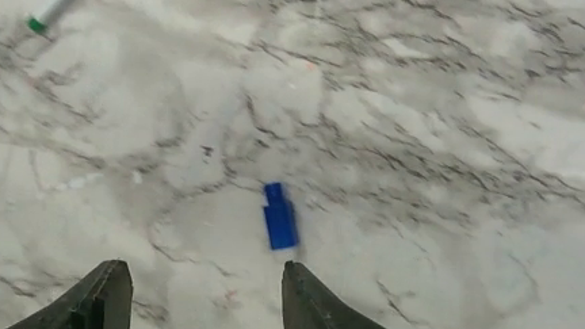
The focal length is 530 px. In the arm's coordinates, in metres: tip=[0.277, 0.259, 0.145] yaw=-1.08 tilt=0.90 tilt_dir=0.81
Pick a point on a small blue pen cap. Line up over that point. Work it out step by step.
Small blue pen cap: pixel (279, 213)
Spot straight below the gripper: (310, 236)
Offset right in the image: about -0.013 m
Offset up in the image: about 0.012 m
Image right, in the arm's axes = (cos(yaw), sin(yaw)) = (cos(-1.08), sin(-1.08)) = (0.471, -0.882)
Image up, in the arm's axes = (-sin(yaw), cos(yaw)) = (0.882, 0.471)
Move = offset right * image right + offset up * image up = -0.013 * (0.471, -0.882) + 0.012 * (0.882, 0.471) = (0.004, 0.017) m
Target = tip + move = (0.277, 0.259) + (0.004, 0.017) = (0.281, 0.276) m
Length of the move = sqrt(0.004^2 + 0.017^2) = 0.017 m
Lined up before the move (within 0.02 m)? 0.017 < 0.02, so yes
